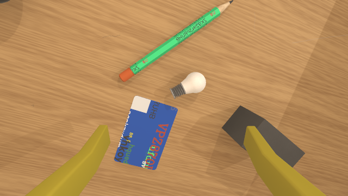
In terms of depth, which comes first from the camera: the block near (266, 131) or the card near (145, 133)?

the block

camera to the bulb near (190, 84) longer than camera to pixel (170, 170)? (yes/no)

no

Please report the distance between the lens and the pencil near (173, 42). In cm, please. A rough figure will do. Spell it out.

twenty-one centimetres

Guess how far pixel (82, 64) is from the lens. In cm, please. A rough figure will do. Spell it out.

twenty-one centimetres

i need the depth for pixel (88, 108)
In cm, please. A rough figure will do. Spell it out.

twenty-two centimetres

